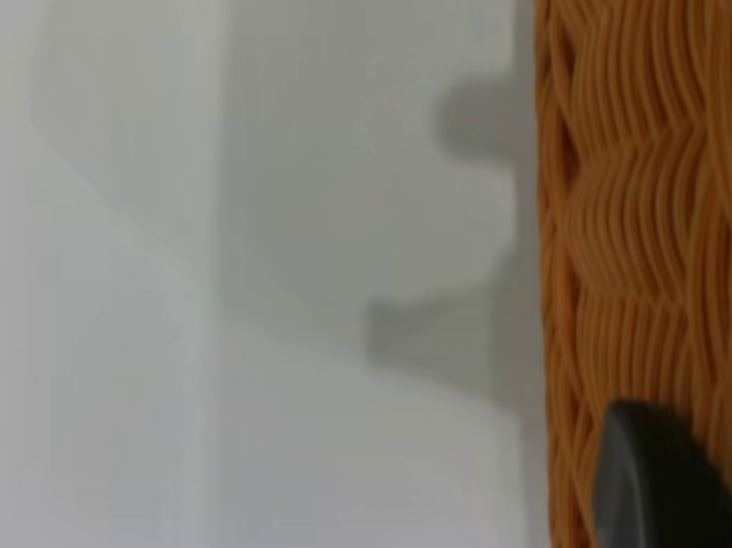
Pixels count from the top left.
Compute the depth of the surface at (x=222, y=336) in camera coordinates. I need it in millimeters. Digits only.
320
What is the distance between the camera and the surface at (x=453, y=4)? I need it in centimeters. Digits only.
28.5
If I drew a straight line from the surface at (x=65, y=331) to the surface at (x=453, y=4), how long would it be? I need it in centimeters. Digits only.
19.9
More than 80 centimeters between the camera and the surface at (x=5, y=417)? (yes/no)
no
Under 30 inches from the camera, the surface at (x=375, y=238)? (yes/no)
yes
